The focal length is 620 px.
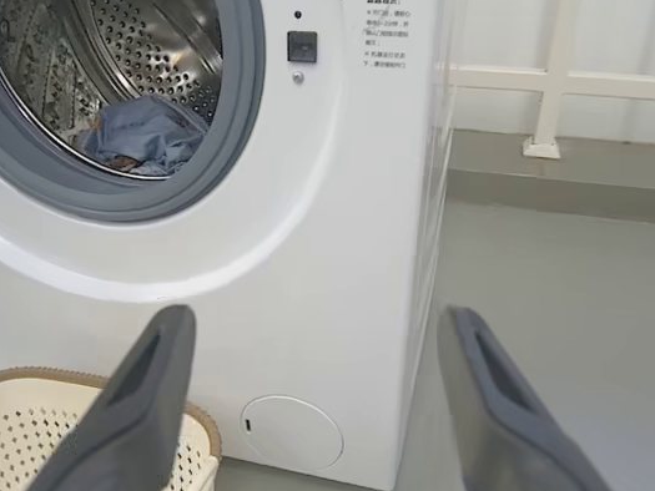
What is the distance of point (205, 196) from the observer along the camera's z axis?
50.7cm

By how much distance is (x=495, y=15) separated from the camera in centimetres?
111.9

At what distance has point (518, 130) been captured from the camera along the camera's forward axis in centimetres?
125.9

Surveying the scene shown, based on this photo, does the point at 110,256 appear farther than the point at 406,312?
Yes

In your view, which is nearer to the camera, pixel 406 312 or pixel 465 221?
pixel 406 312

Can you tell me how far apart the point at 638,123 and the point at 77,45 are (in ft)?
3.443

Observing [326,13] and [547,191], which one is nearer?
[326,13]

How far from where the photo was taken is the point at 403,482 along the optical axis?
2.114 ft

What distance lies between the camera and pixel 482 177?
1155 millimetres

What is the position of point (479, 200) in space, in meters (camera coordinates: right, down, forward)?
(0.291, -0.086, 1.185)

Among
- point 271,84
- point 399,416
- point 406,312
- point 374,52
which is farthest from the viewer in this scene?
point 399,416

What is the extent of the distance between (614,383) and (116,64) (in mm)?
770

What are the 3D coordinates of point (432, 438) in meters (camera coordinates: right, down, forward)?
(0.116, 0.215, 0.695)

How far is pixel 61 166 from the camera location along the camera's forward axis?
1.896ft

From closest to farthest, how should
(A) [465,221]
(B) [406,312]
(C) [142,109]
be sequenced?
(B) [406,312]
(C) [142,109]
(A) [465,221]

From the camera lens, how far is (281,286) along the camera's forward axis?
0.506 m

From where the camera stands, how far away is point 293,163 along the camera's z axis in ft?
1.536

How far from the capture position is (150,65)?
0.815 m

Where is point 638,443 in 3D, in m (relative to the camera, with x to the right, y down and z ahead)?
(0.342, 0.218, 0.695)

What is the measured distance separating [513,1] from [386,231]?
0.826m

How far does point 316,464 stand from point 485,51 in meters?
0.853

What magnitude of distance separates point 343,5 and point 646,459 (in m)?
0.581

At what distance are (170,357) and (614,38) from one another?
4.011 ft
